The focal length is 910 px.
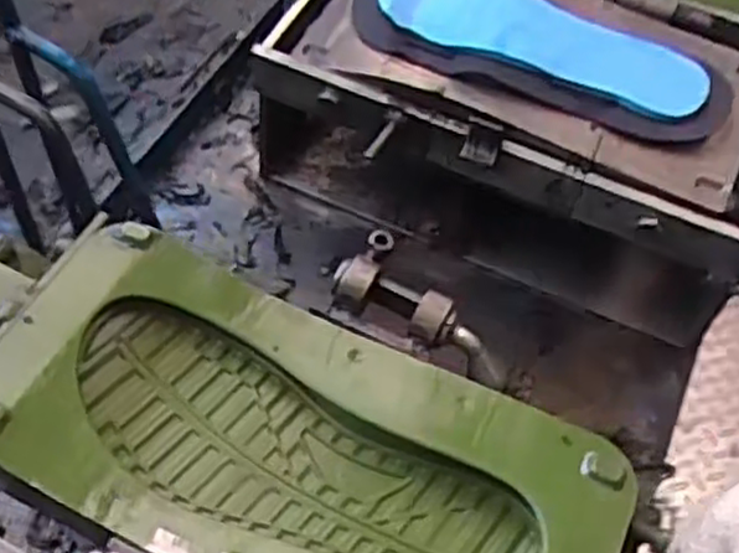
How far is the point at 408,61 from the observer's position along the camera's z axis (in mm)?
663

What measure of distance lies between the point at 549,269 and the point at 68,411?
0.441 m

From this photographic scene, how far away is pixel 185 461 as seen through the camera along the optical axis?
0.506 m

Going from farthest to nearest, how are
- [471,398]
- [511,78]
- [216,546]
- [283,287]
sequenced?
1. [283,287]
2. [511,78]
3. [471,398]
4. [216,546]

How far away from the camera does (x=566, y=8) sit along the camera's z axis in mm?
708

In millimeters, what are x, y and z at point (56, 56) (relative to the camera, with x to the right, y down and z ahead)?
(-191, -134, 552)

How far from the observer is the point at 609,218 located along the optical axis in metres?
0.648

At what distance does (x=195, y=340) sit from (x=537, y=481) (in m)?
0.215

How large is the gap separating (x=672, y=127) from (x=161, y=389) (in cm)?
39.6

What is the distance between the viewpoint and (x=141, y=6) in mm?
1077

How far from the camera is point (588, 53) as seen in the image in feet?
2.146

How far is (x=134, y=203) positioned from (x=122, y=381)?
17.1cm

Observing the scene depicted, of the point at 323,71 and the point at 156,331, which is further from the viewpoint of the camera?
the point at 323,71

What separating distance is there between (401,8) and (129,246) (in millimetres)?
281

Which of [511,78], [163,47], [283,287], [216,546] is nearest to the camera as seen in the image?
[216,546]

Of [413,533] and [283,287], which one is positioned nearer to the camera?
[413,533]

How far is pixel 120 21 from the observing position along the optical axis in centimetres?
106.9

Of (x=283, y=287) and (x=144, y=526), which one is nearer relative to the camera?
(x=144, y=526)

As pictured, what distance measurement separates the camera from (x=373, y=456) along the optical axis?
51.9 centimetres

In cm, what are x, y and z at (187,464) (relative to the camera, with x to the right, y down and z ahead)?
(-10.3, 10.6, 50.6)

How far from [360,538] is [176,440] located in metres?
0.118

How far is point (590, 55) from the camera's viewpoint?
65.5cm

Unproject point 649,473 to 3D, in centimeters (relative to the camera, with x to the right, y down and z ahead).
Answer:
(21.1, 14.9, 68.5)
